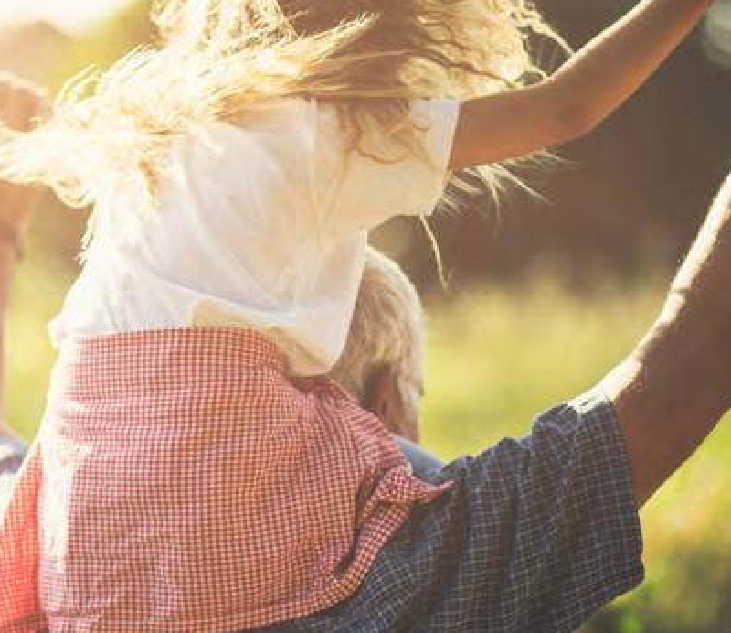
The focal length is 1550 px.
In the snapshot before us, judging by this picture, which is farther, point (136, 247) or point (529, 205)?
point (529, 205)

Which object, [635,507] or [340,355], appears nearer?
[635,507]

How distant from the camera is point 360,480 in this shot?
173 centimetres

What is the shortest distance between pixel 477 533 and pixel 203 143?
56 centimetres

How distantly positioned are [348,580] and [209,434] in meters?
0.22

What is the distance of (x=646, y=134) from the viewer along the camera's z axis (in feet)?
64.9

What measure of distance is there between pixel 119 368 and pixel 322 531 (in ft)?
1.00

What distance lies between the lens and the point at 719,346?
1.62 m

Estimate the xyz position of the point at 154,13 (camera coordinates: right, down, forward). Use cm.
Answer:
(-30, -44, 224)

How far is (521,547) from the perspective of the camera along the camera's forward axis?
64.0 inches

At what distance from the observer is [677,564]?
6.01 m

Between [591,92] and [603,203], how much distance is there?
1851 centimetres

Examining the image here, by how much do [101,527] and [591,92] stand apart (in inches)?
29.2

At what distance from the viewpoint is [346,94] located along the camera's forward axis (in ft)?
5.82

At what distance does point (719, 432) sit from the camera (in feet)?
25.0

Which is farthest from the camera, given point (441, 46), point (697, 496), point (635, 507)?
point (697, 496)

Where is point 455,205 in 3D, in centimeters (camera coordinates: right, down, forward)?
(13, -16, 219)

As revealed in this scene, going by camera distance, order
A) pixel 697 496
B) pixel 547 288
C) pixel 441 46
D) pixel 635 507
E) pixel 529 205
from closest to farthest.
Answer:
pixel 635 507 < pixel 441 46 < pixel 697 496 < pixel 547 288 < pixel 529 205

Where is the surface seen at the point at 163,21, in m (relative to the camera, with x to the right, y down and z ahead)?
(-0.27, -0.39, 2.08)

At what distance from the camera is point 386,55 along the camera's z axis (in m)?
1.84

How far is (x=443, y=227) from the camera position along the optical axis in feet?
58.3

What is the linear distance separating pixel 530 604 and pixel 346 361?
20.3 inches

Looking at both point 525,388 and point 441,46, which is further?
point 525,388
